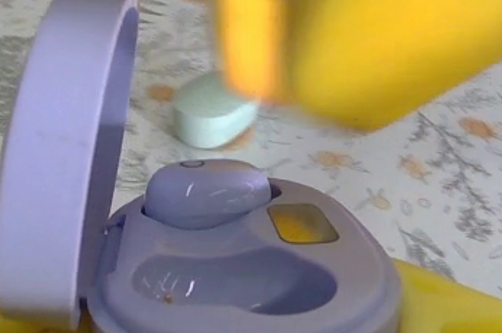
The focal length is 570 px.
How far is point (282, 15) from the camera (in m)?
0.075
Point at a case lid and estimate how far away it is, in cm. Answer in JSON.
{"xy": [63, 145], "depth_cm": 5.2}
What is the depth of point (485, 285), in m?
0.247
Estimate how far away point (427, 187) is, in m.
0.303
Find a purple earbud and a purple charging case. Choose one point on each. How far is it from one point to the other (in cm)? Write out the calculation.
Purple earbud: at (200, 194), depth ≈ 8.7 cm
Purple charging case: at (247, 325), depth ≈ 5.8 cm
Gap across the image ≈ 1.0 cm
Depth gap = 8.7 − 5.8 = 2.9 cm
Total distance = √(gap across the image² + depth gap²) = √(1.0² + 2.9²) = 3.1 cm
